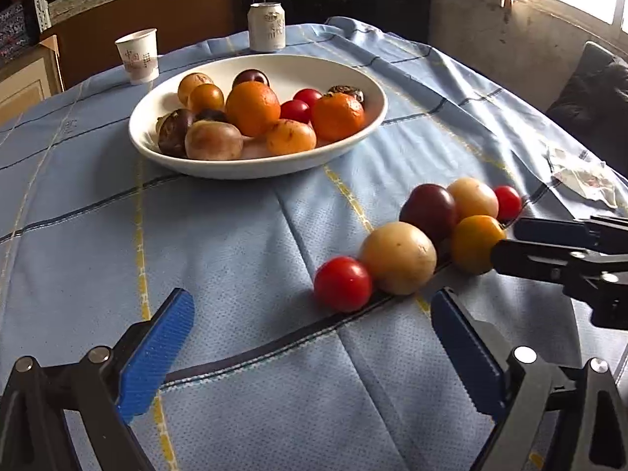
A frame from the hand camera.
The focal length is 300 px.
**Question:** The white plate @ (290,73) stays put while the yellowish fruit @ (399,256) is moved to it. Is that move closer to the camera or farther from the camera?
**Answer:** farther

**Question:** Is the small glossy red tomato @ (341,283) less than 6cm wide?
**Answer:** yes

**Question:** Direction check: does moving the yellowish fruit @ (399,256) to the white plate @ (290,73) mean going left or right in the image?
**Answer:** left

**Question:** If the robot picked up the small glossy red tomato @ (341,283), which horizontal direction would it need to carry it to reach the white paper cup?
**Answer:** left

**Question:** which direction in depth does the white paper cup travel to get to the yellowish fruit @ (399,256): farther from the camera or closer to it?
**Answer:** closer

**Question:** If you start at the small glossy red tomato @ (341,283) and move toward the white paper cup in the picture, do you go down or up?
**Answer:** up

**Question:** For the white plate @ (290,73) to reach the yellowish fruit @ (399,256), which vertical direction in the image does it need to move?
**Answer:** down

